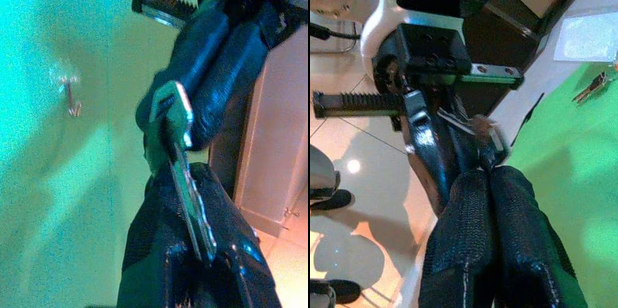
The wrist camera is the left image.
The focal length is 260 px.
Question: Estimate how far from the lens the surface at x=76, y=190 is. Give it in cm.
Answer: Roughly 22.2 centimeters

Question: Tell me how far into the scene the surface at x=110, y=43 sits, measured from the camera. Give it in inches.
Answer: Roughly 8.3 inches

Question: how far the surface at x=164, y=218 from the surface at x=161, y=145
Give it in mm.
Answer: Roughly 22 millimeters

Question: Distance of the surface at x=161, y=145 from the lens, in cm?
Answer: Roughly 7.7 centimeters

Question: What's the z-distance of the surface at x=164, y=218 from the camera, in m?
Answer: Roughly 0.065 meters

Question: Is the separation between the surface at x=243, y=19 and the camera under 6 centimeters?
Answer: No

